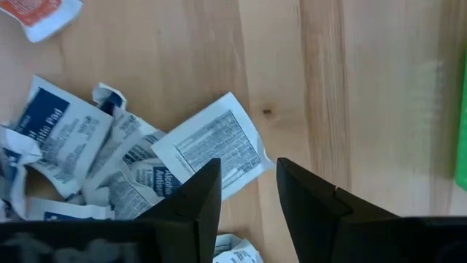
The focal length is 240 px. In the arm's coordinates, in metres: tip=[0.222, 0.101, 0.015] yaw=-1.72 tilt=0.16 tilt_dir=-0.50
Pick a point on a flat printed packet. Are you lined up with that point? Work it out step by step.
Flat printed packet: pixel (216, 145)
Spot straight below the gripper: (248, 151)
Gap right in the picture ≈ -0.018 m
Gap up in the picture ≈ 0.005 m
Picture right, in the arm's axes = (cos(yaw), sin(yaw)) = (cos(-1.72), sin(-1.72)) = (-0.149, -0.989)
Picture up, in the arm's axes = (-sin(yaw), cos(yaw)) = (0.989, -0.149)
Move = gap right * picture right + gap up * picture up = -0.018 * (-0.149, -0.989) + 0.005 * (0.989, -0.149) = (0.008, 0.017) m
Goal = tip + move = (0.222, 0.101) + (0.008, 0.017) = (0.230, 0.118) m
Length of the move = sqrt(0.008^2 + 0.017^2) = 0.019 m
Lined up (within 0.02 m)? 0.019 < 0.02, so yes
